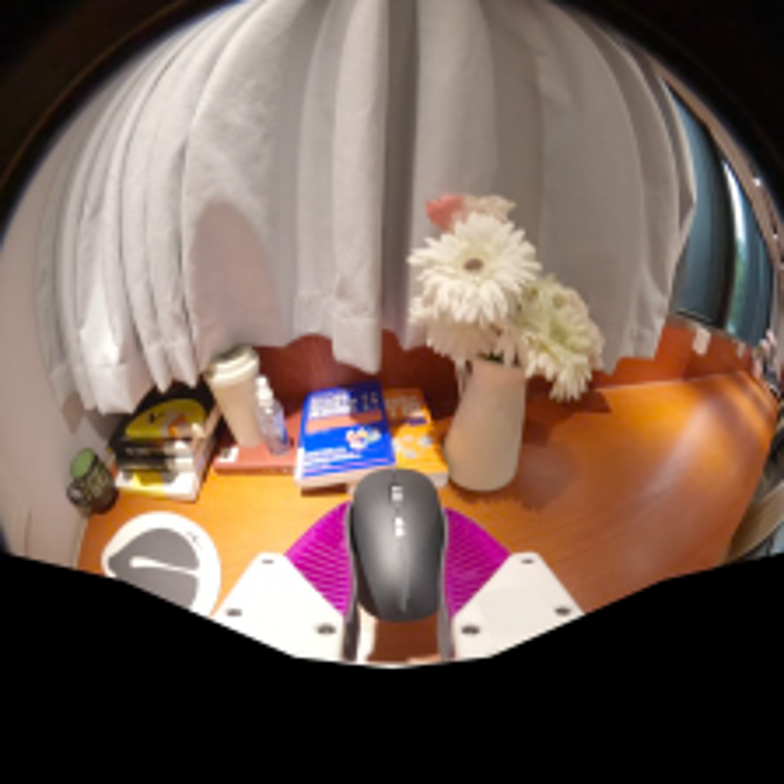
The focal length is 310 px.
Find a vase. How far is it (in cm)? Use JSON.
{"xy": [484, 435], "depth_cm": 40.3}
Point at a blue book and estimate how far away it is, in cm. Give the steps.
Pixel: (344, 432)
Edges: (300, 442), (386, 427)
Size in the image = sqrt((386 - 300)^2 + (442 - 427)^2) = 87 px
Actual size ≈ 13.9 cm
Distance = focal length * actual size / size in the image = 310 * 13.9 / 87 = 49.5 cm
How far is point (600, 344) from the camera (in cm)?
27.9
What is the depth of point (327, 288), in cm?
44.8
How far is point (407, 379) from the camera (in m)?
0.600
